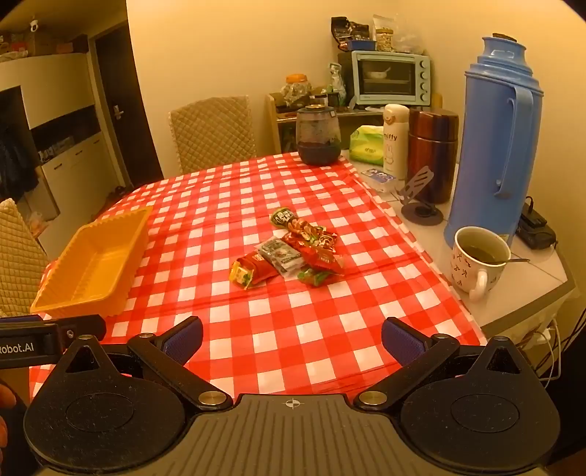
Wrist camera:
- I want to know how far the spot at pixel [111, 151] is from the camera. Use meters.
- 2.666 m
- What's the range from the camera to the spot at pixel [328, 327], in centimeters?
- 32.8 cm
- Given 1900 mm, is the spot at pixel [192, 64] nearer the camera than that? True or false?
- true
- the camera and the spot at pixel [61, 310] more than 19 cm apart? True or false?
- true
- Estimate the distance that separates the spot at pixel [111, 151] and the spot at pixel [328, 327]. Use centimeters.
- 352.0 cm
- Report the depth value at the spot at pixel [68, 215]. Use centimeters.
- 192.2 cm
